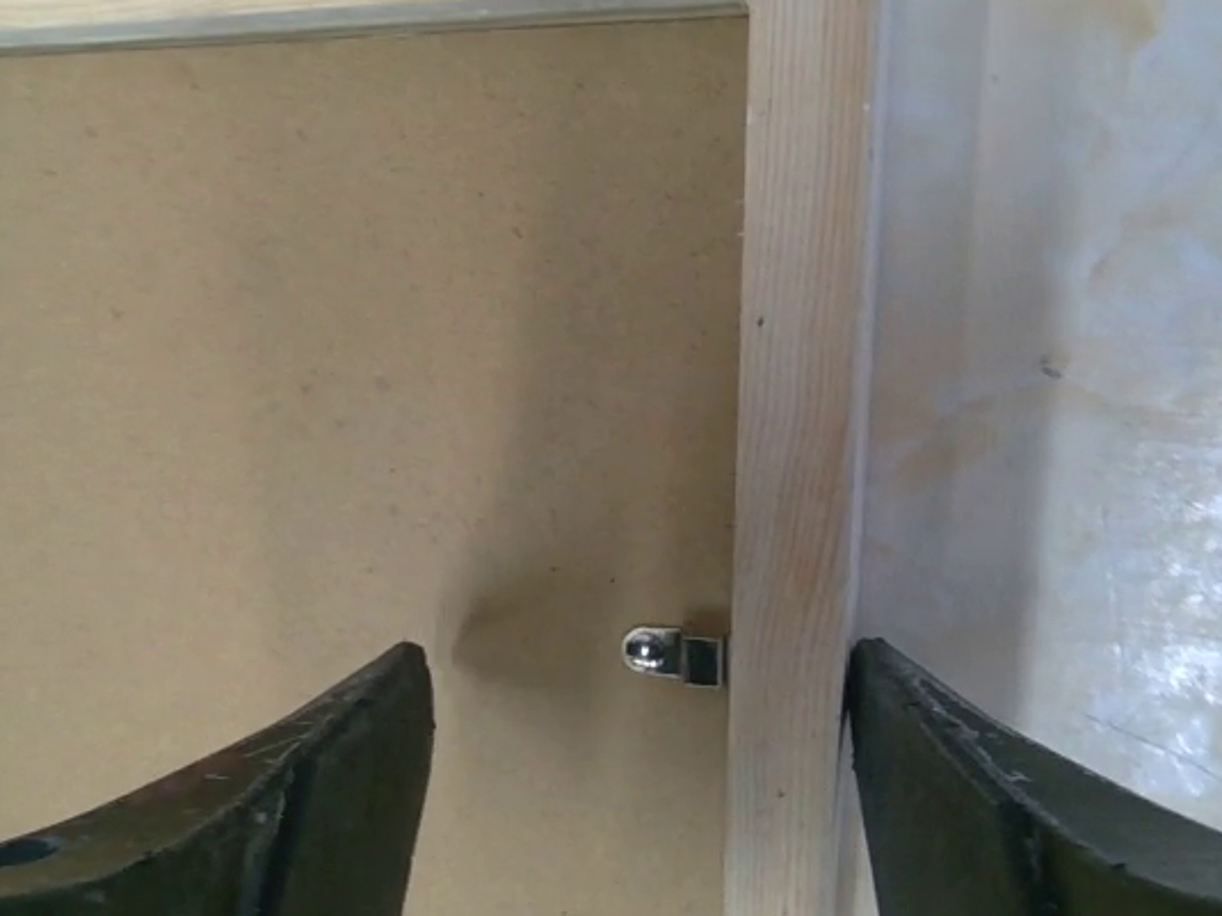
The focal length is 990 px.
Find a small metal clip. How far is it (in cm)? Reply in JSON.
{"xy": [681, 656], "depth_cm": 15.4}
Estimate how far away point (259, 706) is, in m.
0.17
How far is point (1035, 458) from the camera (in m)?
0.14
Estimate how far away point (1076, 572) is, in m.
0.14
